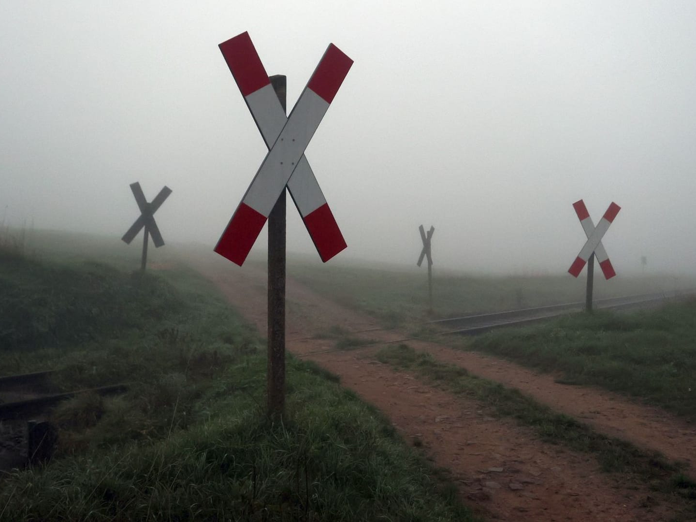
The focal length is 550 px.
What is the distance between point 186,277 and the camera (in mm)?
20468

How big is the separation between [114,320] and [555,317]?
10.5 meters

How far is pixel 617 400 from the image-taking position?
24.6 ft

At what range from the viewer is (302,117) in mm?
3951

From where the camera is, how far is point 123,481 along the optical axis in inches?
131

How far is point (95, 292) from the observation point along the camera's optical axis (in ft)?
40.5

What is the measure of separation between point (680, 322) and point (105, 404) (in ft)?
37.1

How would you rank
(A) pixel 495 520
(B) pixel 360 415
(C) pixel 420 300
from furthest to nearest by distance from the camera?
(C) pixel 420 300
(B) pixel 360 415
(A) pixel 495 520

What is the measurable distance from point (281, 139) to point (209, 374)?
215 inches

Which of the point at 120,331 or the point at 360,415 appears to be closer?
the point at 360,415

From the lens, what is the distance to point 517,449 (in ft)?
18.2

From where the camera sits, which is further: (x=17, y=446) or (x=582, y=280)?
(x=582, y=280)

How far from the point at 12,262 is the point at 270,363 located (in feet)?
35.0

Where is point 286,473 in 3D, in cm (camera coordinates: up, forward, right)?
(-136, 355, -39)

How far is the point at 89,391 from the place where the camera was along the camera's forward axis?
7.10 m

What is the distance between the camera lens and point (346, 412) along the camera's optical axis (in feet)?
18.1

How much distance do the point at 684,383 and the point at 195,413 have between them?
264 inches

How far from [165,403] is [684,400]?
6.74m

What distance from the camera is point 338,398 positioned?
6552 mm

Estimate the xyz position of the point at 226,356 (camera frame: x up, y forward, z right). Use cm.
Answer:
(-162, 946, -203)

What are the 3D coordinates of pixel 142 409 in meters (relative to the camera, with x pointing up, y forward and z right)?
(-1.77, 6.78, -2.45)

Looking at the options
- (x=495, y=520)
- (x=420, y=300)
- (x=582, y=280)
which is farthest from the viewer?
(x=582, y=280)

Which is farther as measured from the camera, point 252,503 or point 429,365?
point 429,365
